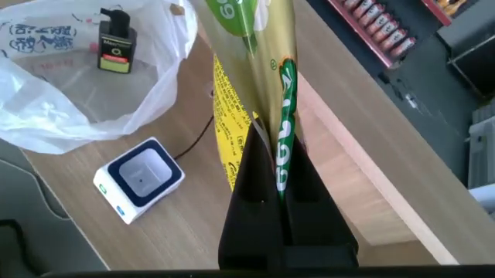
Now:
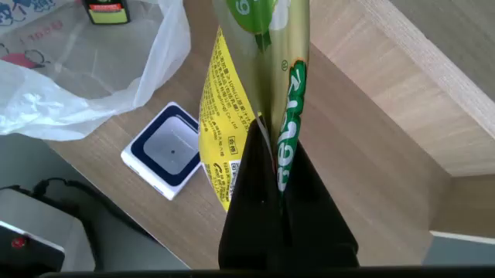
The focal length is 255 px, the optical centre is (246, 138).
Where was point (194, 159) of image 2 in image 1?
[159, 189]
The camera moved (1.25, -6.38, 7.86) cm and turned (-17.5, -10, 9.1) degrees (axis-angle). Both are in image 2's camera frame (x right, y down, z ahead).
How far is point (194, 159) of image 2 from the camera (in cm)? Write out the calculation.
Match in image 1: (159, 189)
Lens distortion: small
Without the rotation = (159, 189) rotated by (17.5, 10, -9.1) degrees = (210, 119)
Disparity in y = 119 - 159 = -40 px
Pixels from centre = 119 - 138 = -19 px
Depth = (focal length · move down - pixels from centre · move ahead) / disparity = (255 · (-6.38) - (-19) · 7.86) / (-40) = (-1626.9 - (-149.34)) / (-40) = -1477.56 / (-40) = 36.9 cm
